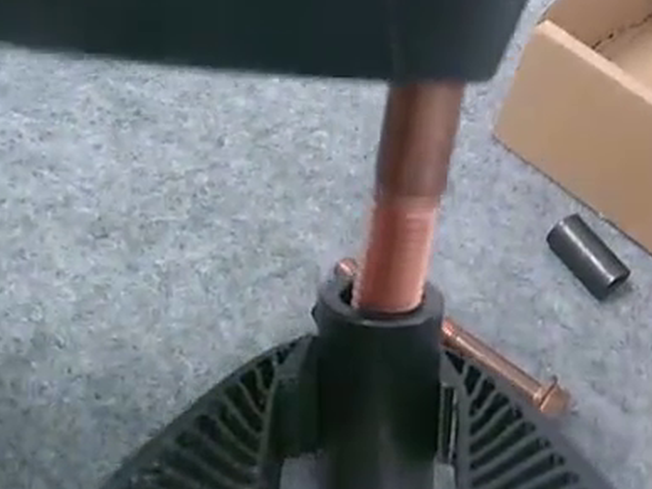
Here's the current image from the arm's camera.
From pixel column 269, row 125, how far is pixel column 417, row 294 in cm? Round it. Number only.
23
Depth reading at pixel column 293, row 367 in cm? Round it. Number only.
12
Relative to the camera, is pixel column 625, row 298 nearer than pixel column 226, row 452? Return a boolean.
False
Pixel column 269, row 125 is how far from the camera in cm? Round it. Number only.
34
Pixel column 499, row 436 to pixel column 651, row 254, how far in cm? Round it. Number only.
26
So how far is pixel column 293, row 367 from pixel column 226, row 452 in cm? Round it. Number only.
2
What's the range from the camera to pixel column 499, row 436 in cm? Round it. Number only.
10
